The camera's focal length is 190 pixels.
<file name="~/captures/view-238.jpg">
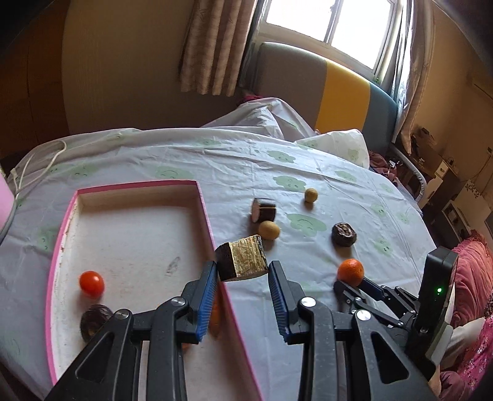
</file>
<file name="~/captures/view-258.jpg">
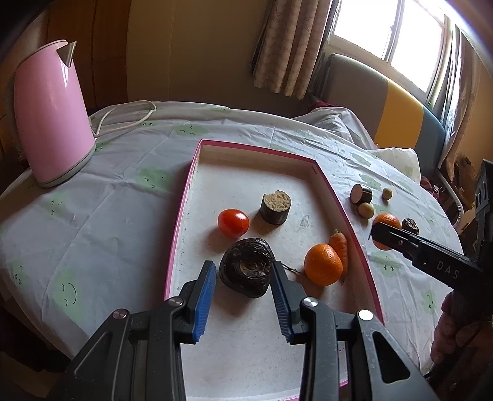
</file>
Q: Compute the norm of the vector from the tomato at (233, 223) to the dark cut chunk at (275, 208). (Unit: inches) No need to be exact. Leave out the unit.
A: 2
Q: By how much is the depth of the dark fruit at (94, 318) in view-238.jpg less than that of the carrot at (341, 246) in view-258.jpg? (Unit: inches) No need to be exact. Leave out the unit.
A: 3
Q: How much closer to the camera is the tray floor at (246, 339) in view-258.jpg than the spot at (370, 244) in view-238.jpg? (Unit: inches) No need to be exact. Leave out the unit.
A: 6
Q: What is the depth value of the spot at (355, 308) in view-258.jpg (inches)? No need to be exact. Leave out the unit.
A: 6
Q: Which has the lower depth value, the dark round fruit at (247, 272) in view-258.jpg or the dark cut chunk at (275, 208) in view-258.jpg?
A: dark round fruit
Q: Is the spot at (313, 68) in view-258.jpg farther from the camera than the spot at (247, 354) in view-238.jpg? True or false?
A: True.
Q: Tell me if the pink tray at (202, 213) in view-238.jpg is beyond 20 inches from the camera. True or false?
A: False.
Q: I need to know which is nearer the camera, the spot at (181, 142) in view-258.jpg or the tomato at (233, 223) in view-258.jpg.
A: tomato at (233, 223) in view-258.jpg
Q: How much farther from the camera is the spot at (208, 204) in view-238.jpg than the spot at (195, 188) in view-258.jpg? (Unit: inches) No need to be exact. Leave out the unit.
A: 2
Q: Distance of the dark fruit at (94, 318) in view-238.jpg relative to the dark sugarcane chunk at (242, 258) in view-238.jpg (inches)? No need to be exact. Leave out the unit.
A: 6
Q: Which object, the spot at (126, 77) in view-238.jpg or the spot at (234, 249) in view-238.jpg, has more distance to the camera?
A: spot at (126, 77) in view-238.jpg
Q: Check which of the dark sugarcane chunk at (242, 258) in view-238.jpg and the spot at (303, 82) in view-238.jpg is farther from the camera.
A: spot at (303, 82) in view-238.jpg
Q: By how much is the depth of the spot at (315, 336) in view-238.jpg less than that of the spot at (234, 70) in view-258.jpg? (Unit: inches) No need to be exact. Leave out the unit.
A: 36
